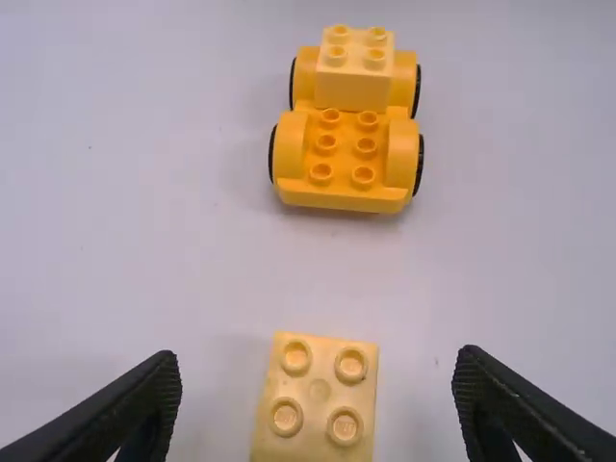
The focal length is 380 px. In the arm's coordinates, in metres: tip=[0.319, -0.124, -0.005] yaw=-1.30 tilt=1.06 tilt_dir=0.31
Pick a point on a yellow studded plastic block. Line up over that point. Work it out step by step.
Yellow studded plastic block: pixel (315, 414)
Going straight down, the gripper lands at: (322, 385)
Gap right in the image ≈ -0.002 m
Gap up in the image ≈ -0.008 m
Image right, in the arm's axes = (cos(yaw), sin(yaw)) = (cos(-1.30), sin(-1.30)) = (0.267, -0.964)
Image up, in the arm's axes = (-sin(yaw), cos(yaw)) = (0.964, 0.267)
Move = gap right · image right + gap up · image up = -0.002 · (0.267, -0.964) + (-0.008) · (0.964, 0.267) = (-0.008, 0.000) m
Goal = tip + move = (0.319, -0.124) + (-0.008, 0.000) = (0.311, -0.124) m
Length of the move = √((-0.008)² + 0.000²) = 0.008 m
Already lined up (within 0.02 m)? 0.008 < 0.02, so yes
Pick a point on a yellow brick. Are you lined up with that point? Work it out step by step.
Yellow brick: pixel (356, 57)
Going straight down, the gripper lands at: (322, 385)
Gap right in the image ≈ 0.018 m
Gap up in the image ≈ 0.128 m
Image right, in the arm's axes = (cos(yaw), sin(yaw)) = (cos(-1.30), sin(-1.30)) = (0.267, -0.964)
Image up, in the arm's axes = (-sin(yaw), cos(yaw)) = (0.964, 0.267)
Move = gap right · image right + gap up · image up = 0.018 · (0.267, -0.964) + 0.128 · (0.964, 0.267) = (0.128, 0.017) m
Goal = tip + move = (0.319, -0.124) + (0.128, 0.017) = (0.447, -0.107) m
Length of the move = √(0.128² + 0.017²) = 0.129 m
Lined up (within 0.02 m)? 0.129 ≥ 0.02, so no
